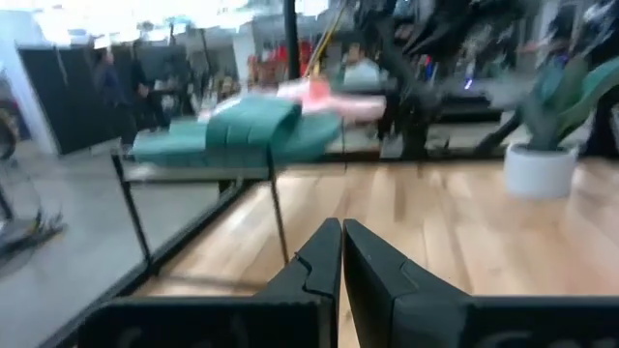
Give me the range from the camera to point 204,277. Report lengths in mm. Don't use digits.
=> Four hundred one millimetres
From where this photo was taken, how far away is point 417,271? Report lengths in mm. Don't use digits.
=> Sixty-eight millimetres
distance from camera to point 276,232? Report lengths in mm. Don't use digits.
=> Four hundred seventy-four millimetres
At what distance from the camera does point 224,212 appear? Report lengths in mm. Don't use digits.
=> Five hundred sixty-two millimetres
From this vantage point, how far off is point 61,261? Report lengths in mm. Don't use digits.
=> Two thousand one hundred forty-six millimetres
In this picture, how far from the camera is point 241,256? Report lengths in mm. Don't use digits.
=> Four hundred thirty-two millimetres
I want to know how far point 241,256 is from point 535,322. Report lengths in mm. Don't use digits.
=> Four hundred twenty-five millimetres
